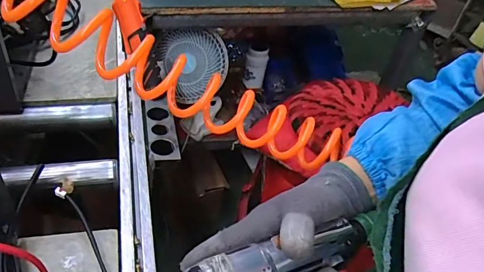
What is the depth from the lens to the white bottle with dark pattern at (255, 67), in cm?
131.2
